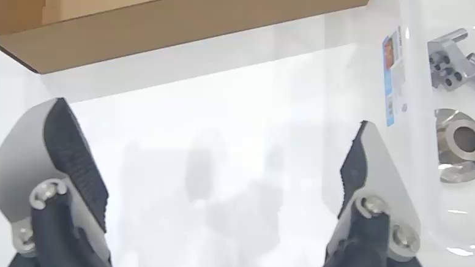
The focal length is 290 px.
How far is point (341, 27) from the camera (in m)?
0.25
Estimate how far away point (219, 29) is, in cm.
25.2
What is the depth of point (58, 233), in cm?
7.3
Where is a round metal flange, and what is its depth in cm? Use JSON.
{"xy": [463, 144], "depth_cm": 20.6}
